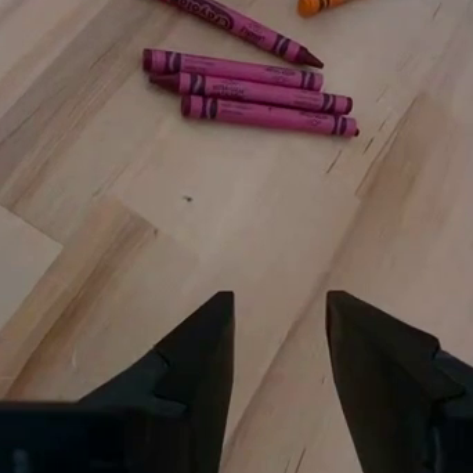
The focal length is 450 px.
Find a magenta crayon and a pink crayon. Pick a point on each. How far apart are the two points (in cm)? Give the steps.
Magenta crayon: pixel (202, 108), depth: about 18.5 cm
Pink crayon: pixel (186, 83), depth: about 18.3 cm
Gap in the image plane: about 1.2 cm
Depth gap = 18.5 - 18.3 = 0.2 cm
Distance = sqrt(gap in the image plane^2 + depth gap^2) = sqrt(1.2^2 + 0.2^2) = 1.2 cm
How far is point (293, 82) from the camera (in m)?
0.199
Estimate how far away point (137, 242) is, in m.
0.174
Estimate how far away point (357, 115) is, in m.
0.216
